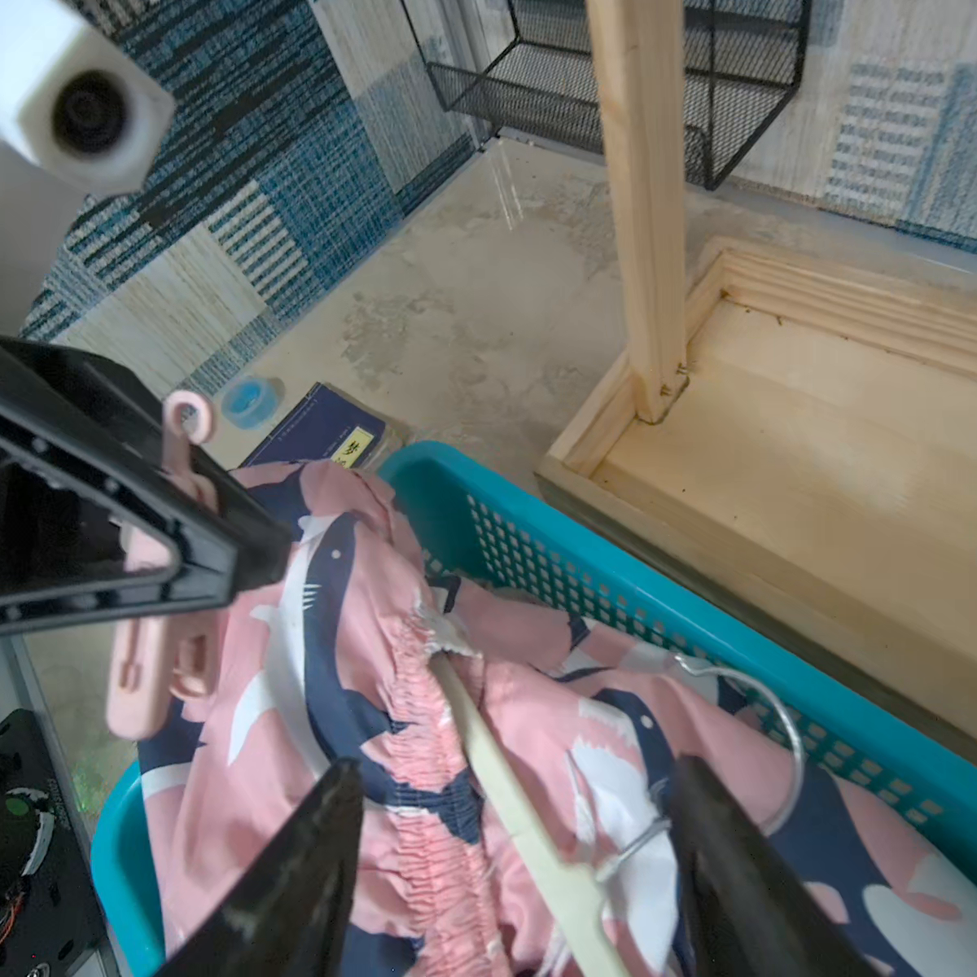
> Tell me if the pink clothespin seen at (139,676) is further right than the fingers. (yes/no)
no
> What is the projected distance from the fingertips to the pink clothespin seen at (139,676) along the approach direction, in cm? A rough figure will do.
4cm
